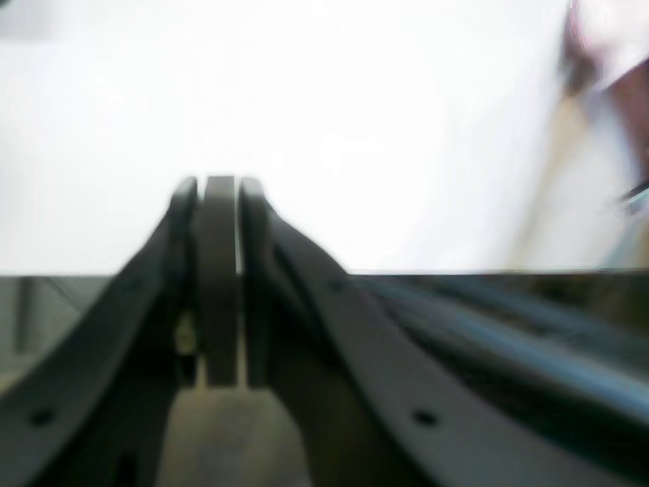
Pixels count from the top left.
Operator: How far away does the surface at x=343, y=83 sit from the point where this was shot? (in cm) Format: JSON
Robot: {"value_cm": 26.2}
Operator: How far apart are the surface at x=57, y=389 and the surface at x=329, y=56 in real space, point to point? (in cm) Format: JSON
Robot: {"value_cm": 22.1}
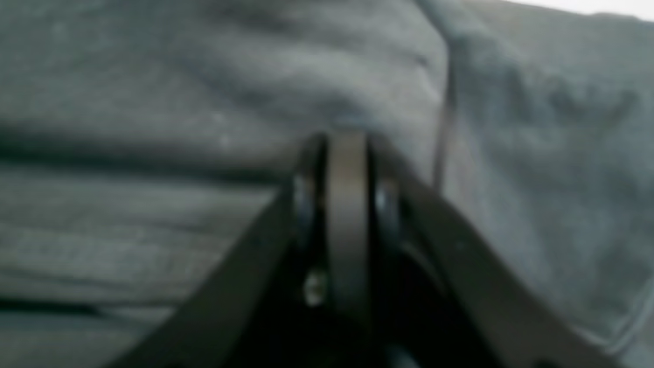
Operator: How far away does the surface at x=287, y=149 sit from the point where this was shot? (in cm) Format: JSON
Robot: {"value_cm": 12.8}
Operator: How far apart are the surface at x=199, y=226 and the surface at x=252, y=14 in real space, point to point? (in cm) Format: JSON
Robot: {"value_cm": 5.9}
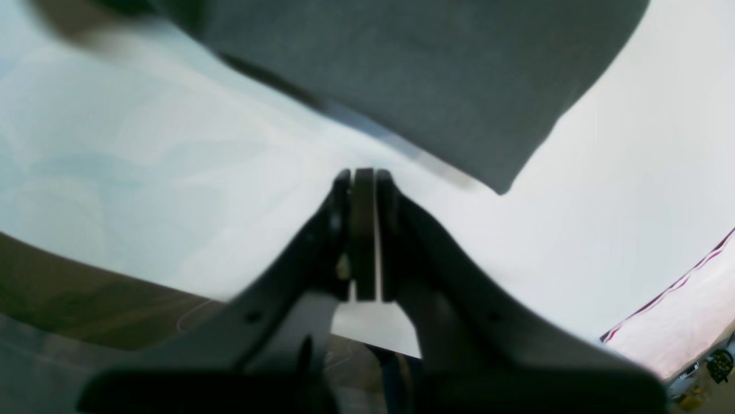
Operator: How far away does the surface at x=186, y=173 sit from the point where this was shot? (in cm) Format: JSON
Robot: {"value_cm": 13.4}
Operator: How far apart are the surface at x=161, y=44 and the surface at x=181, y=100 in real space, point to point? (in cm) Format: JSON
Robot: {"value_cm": 1.9}
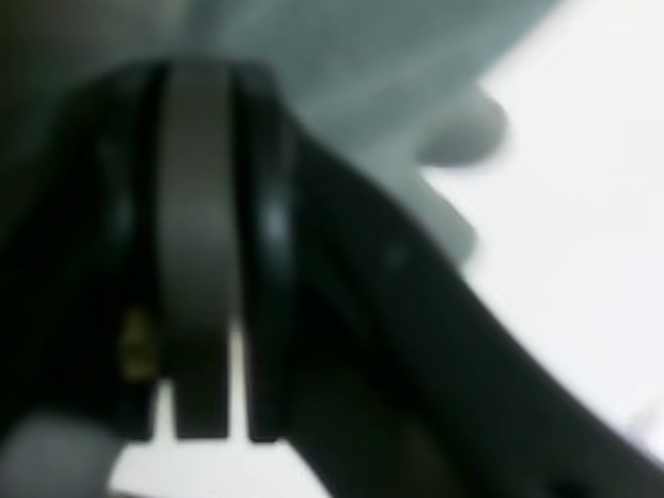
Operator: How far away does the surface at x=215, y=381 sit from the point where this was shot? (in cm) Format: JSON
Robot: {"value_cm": 9.7}
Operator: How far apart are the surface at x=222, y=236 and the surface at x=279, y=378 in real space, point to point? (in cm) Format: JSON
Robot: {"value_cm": 1.7}
